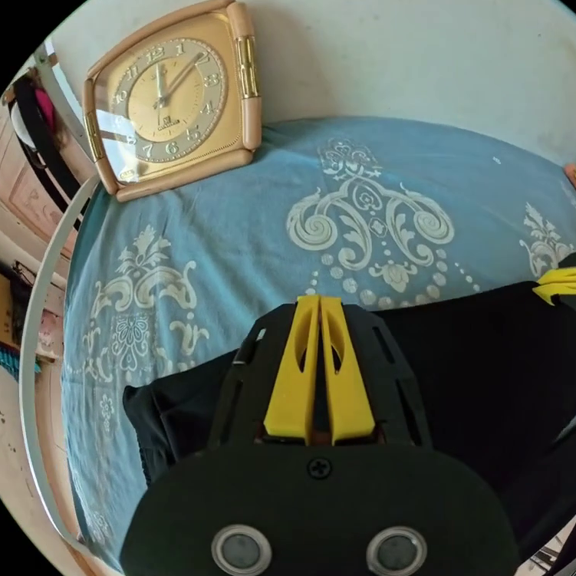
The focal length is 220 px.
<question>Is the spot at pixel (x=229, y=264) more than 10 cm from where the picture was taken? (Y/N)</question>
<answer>Y</answer>
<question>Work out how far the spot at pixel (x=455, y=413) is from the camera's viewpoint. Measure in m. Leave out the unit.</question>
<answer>0.172</answer>
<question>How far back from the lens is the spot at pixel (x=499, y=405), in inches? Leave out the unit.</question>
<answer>6.2</answer>
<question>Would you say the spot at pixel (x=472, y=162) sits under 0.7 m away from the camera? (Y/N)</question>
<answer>Y</answer>
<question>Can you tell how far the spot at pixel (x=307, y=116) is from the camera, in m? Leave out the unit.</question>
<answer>0.450</answer>
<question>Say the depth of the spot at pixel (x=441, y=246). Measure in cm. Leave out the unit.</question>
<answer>26.6</answer>
